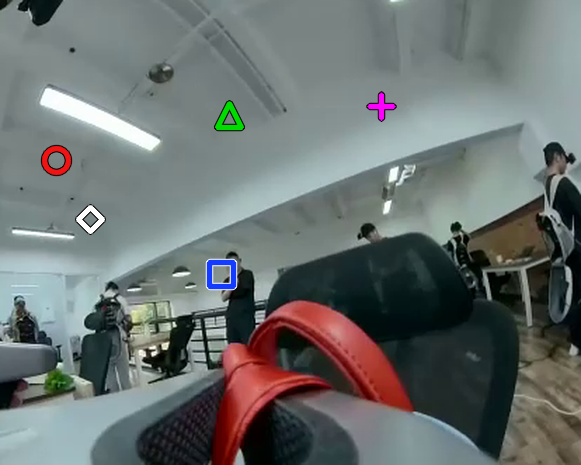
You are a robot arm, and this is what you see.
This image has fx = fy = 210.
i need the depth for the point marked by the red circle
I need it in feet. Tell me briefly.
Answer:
Approximately 6.7 ft.
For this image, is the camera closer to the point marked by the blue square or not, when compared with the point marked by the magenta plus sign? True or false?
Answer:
false
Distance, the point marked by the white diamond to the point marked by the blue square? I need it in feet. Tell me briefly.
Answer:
Just about 12.2 ft.
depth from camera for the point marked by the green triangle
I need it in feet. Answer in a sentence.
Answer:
I'd say 9.3 ft.
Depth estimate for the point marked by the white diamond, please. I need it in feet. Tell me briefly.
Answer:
12.5 ft or so.
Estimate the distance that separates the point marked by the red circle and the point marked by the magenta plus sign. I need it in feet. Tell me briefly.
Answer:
Estimated: 15.3 ft.
